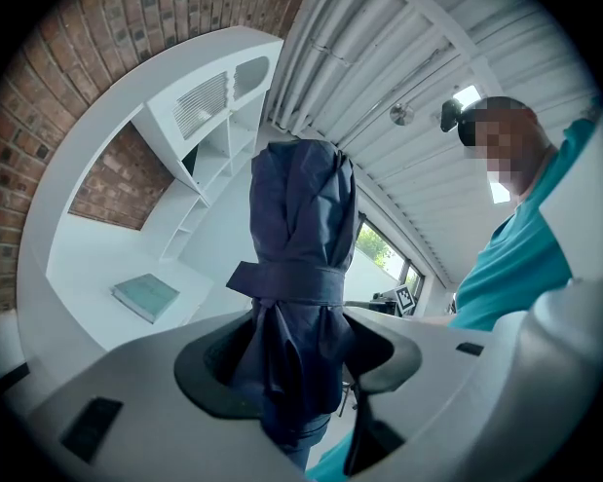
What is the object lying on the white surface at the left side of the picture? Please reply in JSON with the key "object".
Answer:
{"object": "book"}
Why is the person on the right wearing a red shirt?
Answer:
The shirt is teal, not red.
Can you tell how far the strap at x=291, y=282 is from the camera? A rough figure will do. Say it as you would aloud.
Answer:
Ten centimetres
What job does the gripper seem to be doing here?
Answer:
Holding a folded umbrella
